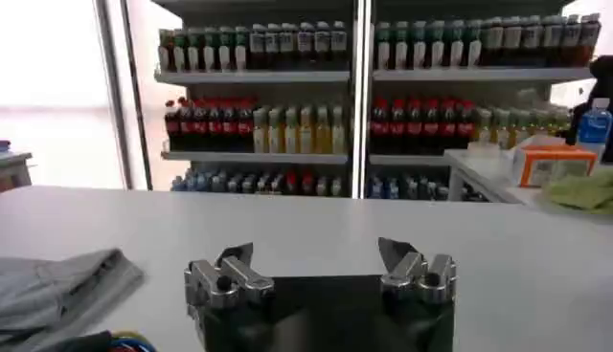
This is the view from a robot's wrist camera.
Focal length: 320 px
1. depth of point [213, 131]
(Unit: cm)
146.7
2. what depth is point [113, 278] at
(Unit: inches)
15.9
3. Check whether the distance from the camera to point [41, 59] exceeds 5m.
No.
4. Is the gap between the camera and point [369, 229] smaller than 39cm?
No.
